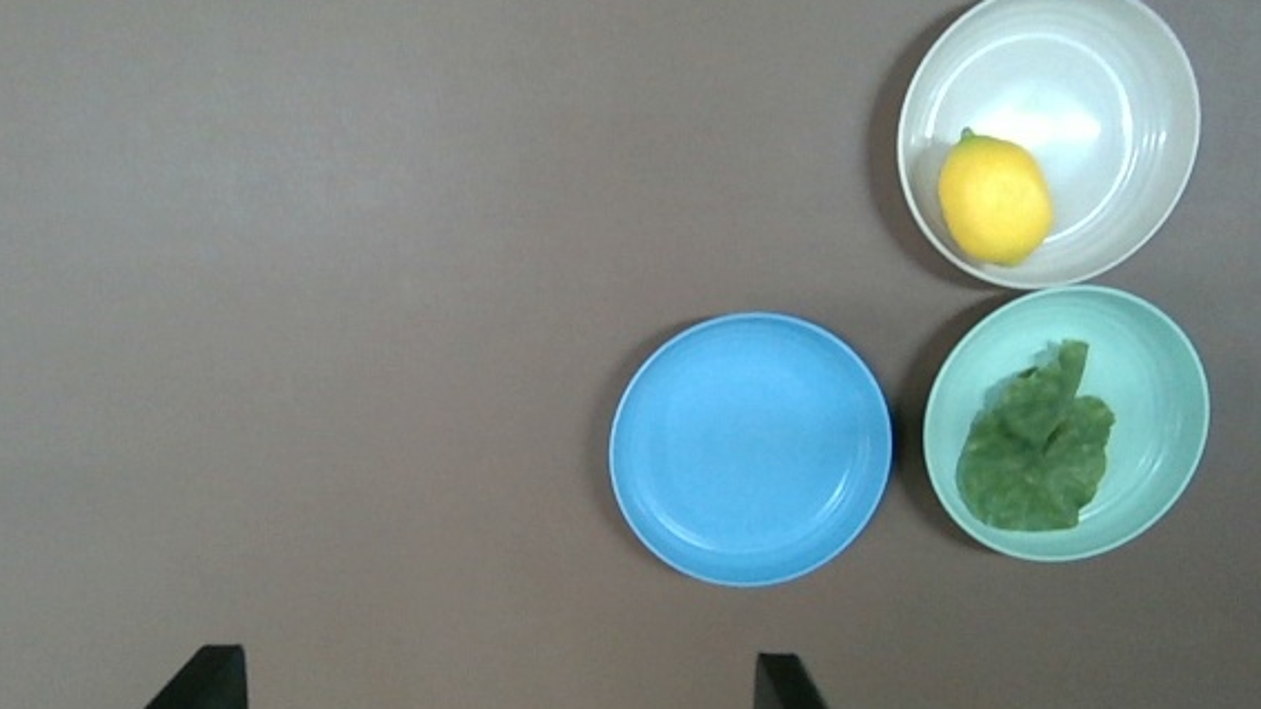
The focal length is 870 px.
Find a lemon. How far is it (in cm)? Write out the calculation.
Pixel: (997, 198)
Edge pixels: (983, 263), (1008, 141)
Apparent span = √((1008 − 983)² + (263 − 141)²) = 125 px
Real span ≈ 7.9 cm
Distance = focal length × real span ÷ apparent span = 870 × 7.9 ÷ 125 = 55.0 cm
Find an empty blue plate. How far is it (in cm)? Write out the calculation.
Pixel: (752, 447)
Edge pixels: (650, 550), (850, 350)
Apparent span = √((850 − 650)² + (550 − 350)²) = 283 px
Real span ≈ 20.0 cm
Distance = focal length × real span ÷ apparent span = 870 × 20.0 ÷ 283 = 61.5 cm
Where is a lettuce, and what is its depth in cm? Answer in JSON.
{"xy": [1035, 443], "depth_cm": 60.3}
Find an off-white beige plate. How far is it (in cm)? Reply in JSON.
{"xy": [1086, 61], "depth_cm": 57.3}
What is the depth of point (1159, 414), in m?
0.604
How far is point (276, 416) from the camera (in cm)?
63.2
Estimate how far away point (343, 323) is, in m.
0.619
